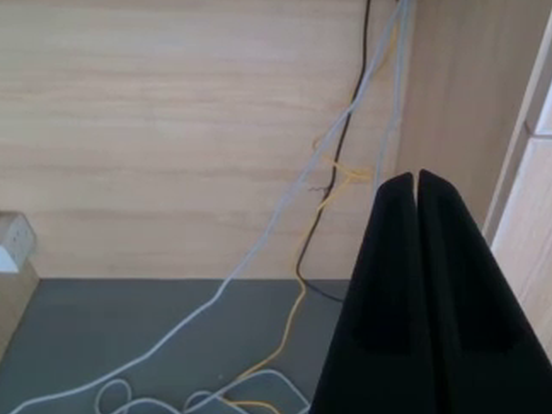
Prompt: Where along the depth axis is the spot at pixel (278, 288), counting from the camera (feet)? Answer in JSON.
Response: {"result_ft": 4.1}

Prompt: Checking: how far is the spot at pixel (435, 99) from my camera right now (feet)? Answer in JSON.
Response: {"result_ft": 2.0}

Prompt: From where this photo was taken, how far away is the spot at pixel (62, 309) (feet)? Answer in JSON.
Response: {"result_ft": 4.2}

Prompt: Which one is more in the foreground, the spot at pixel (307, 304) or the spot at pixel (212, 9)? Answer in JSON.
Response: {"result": "spot at pixel (212, 9)"}

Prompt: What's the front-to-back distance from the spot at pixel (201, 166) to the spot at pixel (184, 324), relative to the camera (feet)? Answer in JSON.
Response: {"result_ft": 0.5}

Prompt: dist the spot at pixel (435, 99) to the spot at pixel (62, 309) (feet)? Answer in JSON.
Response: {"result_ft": 3.1}

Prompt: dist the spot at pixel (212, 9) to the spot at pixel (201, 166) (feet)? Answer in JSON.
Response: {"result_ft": 1.0}

